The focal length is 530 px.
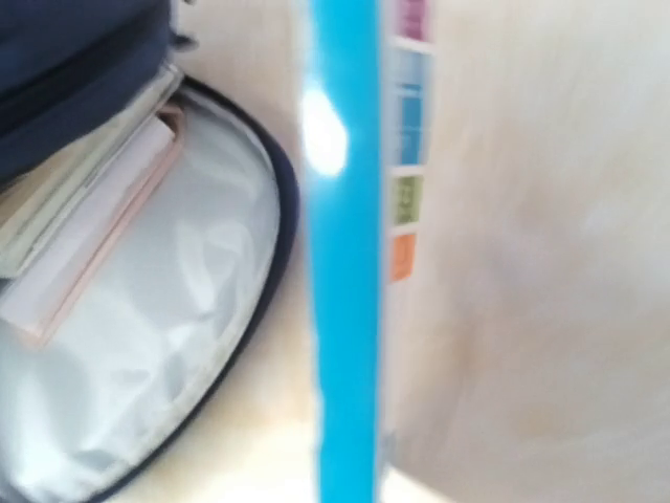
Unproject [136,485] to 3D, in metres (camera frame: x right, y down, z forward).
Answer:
(-0.104, 0.125, 0.263)

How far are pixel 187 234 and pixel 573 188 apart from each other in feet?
0.674

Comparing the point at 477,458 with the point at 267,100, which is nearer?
the point at 477,458

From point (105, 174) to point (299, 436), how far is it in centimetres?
17.2

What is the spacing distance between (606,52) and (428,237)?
14.2 cm

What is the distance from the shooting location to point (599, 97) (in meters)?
0.252

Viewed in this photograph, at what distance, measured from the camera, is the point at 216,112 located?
318 millimetres

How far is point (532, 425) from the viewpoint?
212 millimetres

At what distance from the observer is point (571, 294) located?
226 mm

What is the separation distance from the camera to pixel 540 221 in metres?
0.242

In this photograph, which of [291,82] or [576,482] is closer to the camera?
[576,482]

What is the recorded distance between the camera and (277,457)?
24.2 cm

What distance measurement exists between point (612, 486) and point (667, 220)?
0.120 metres

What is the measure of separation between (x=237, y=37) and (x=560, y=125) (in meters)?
0.238

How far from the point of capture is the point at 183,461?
0.851 ft

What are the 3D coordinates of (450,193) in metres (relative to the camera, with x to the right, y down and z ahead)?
(0.061, -0.029, 0.264)

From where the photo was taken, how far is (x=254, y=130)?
0.302 meters

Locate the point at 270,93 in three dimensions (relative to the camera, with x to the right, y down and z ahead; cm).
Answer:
(-3.8, -10.1, 33.4)

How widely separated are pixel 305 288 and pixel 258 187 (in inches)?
2.49

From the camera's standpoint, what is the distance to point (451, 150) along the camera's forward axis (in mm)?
273

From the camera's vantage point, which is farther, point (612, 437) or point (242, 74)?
point (242, 74)
